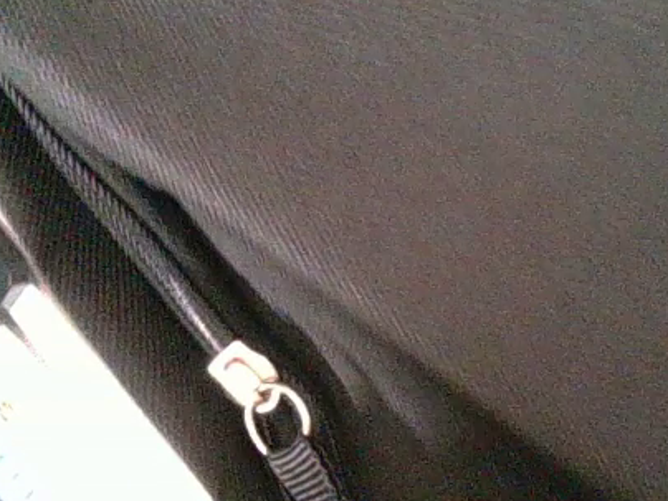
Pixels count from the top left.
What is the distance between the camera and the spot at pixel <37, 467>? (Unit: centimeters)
Around 29.8 cm
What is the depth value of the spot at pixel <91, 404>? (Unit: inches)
Around 10.7 in
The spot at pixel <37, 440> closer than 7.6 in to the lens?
No
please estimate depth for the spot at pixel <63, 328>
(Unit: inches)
Around 10.7 in
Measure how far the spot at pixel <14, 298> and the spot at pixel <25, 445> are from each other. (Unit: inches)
Around 3.0 in
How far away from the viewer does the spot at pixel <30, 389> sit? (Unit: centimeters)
Around 28.7 cm
